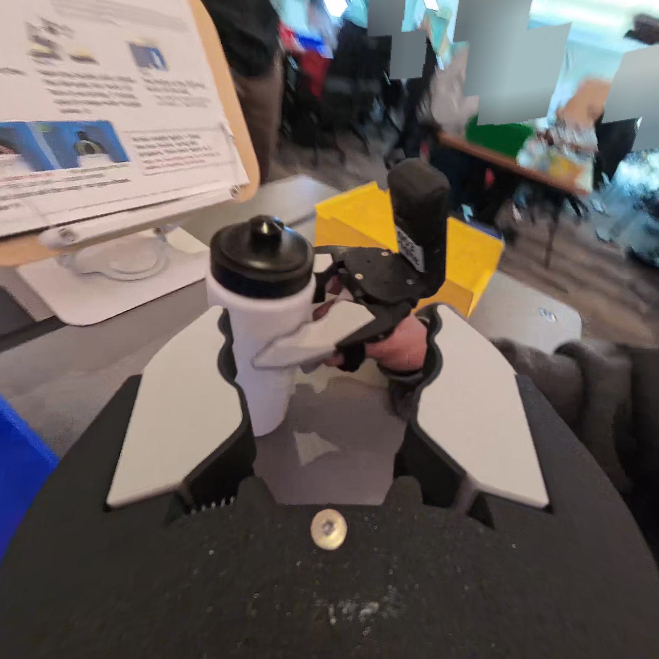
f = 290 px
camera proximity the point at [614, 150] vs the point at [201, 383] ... point at [201, 383]
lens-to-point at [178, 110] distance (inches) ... 13.2
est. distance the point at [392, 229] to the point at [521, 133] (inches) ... 49.2
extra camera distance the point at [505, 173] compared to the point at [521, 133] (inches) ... 8.5
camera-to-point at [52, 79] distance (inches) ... 10.0
